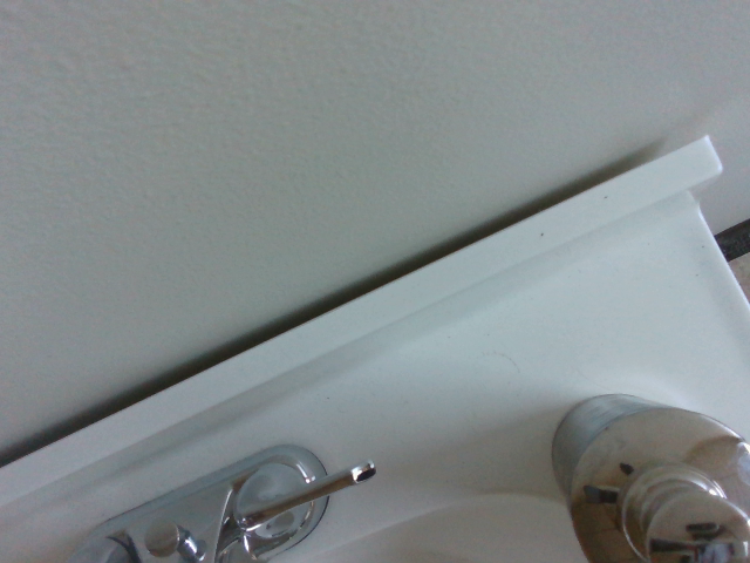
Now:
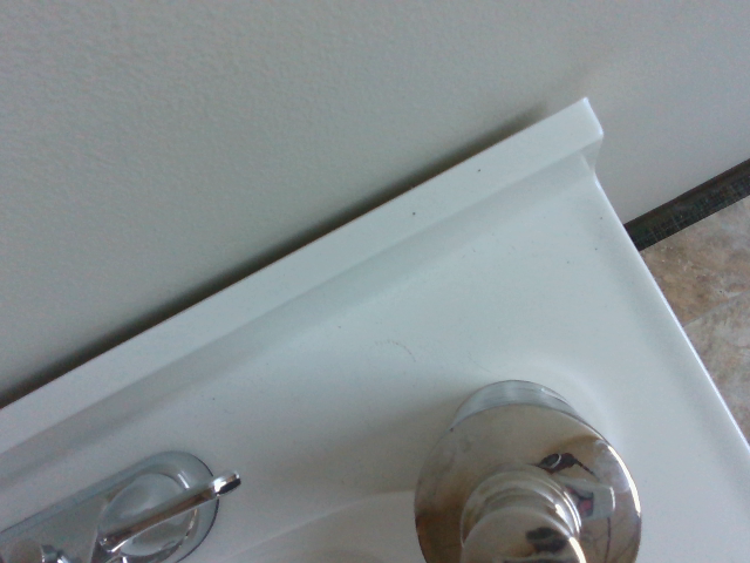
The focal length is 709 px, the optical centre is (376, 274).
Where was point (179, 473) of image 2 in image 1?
[299, 464]
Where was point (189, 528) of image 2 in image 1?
[306, 517]
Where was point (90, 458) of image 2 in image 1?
[214, 446]
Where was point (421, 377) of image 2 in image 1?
[526, 386]
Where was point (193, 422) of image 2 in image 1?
[311, 418]
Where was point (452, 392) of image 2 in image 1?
[555, 402]
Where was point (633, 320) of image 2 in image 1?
[729, 343]
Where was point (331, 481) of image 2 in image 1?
[435, 480]
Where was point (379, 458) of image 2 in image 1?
[481, 461]
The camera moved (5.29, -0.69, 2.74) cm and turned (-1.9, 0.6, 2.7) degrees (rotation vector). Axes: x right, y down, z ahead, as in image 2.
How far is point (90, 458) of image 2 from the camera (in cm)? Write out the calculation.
Same point in image 1: (214, 446)
Lens distortion: small
Without the rotation = (214, 446) rotated by (1.9, -0.6, -2.7) degrees = (215, 429)
Disparity in x = 215 − 90 = 125 px
Pixels from centre = 215 − 376 = -161 px
Depth = (focal length × move right − pixels from centre × move ahead) / disparity = (709 × 5.29 − (-161) × 2.74) / 125 = (3750.61 − (-441.14)) / 125 = 4191.75 / 125 = 33.5 cm
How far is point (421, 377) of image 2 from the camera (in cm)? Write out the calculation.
Same point in image 1: (526, 386)
Lens distortion: small
Without the rotation = (526, 386) rotated by (1.9, -0.6, -2.7) degrees = (522, 355)
Disparity in x = 522 − 421 = 101 px
Pixels from centre = 522 − 376 = 146 px
Depth = (focal length × move right − pixels from centre × move ahead) / disparity = (709 × 5.29 − 146 × 2.74) / 101 = (3750.61 − 400.04) / 101 = 3350.57 / 101 = 33.2 cm
